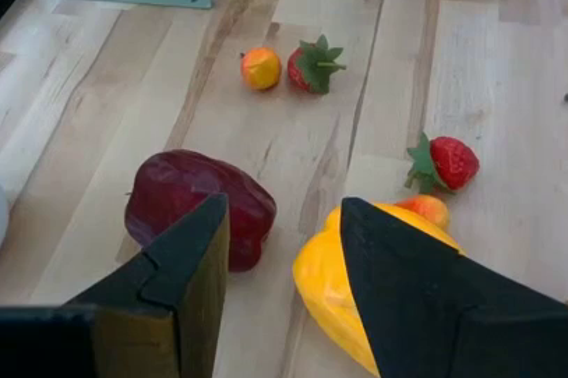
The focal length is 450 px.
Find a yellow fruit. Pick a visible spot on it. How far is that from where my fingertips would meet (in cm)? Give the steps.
Where the fingertips would meet: at (286, 214), depth: about 11.0 cm
Yellow fruit: at (260, 67), depth: about 32.7 cm
Forward = object depth - fingertip depth = 32.7 - 11.0 = 21.7 cm
Right of the fingertips: about 0.2 cm
Down from the fingertips: about -6.8 cm
Distance = sqrt(forward^2 + right^2 + down^2) = sqrt(21.7^2 + 0.2^2 + (-6.8)^2) = 22.7 cm
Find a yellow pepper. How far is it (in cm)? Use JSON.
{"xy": [318, 265], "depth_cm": 20.9}
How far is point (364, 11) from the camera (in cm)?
37.0
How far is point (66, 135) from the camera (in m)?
0.35
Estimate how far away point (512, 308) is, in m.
0.06
